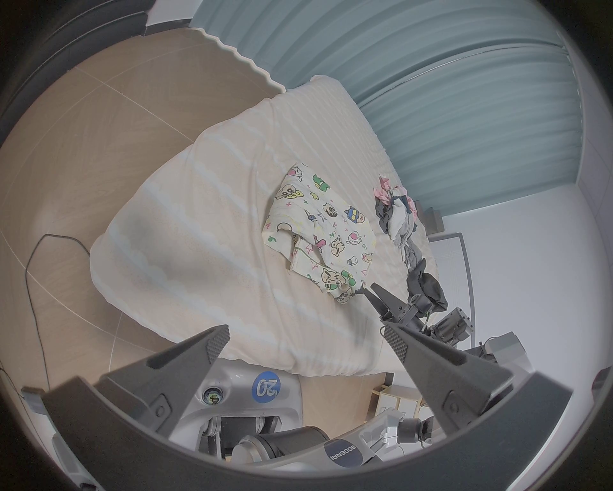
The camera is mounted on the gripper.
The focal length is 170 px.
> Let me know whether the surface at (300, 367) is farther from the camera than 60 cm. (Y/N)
N
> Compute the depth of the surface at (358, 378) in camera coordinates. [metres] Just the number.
1.175
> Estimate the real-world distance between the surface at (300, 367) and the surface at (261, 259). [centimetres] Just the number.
23.5
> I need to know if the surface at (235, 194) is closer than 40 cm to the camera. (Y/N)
Y
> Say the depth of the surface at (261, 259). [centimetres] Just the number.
25.2
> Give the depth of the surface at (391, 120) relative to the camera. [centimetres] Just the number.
108.4
